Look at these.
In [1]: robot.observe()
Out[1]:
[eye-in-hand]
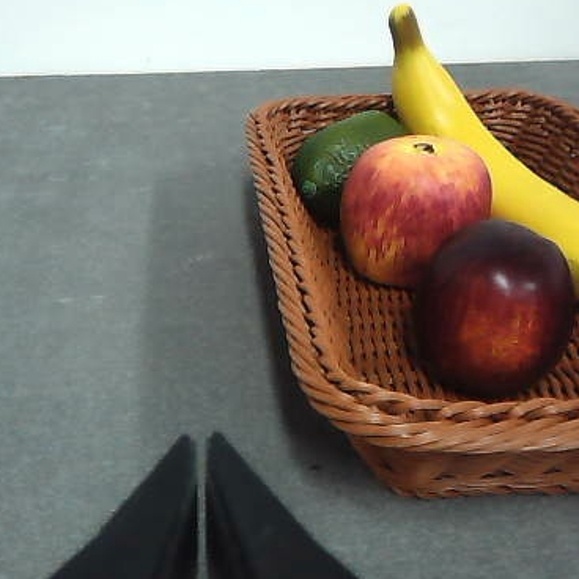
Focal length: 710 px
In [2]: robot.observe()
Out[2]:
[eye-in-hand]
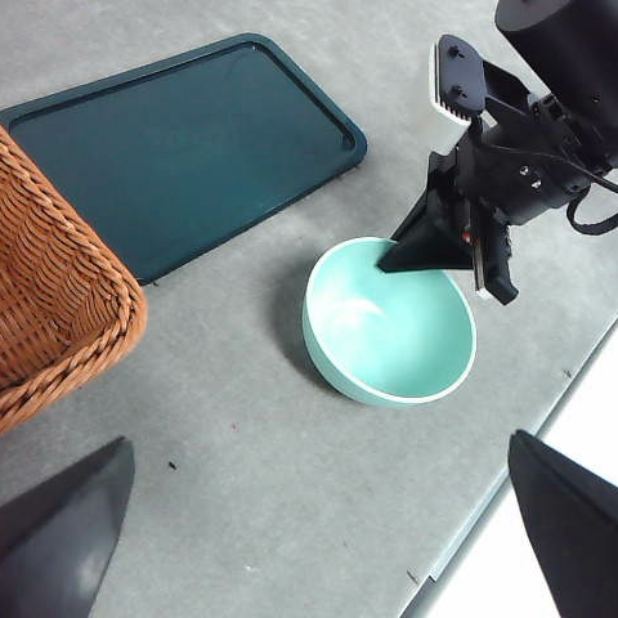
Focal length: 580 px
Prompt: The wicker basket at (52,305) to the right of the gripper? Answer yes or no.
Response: No

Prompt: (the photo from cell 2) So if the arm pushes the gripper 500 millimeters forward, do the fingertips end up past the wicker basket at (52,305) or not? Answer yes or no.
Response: Yes

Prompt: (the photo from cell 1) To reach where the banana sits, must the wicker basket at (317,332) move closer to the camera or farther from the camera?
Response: Farther

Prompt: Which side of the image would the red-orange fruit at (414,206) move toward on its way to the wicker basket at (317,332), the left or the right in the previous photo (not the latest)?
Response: Left

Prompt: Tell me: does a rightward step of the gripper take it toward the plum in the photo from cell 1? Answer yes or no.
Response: Yes

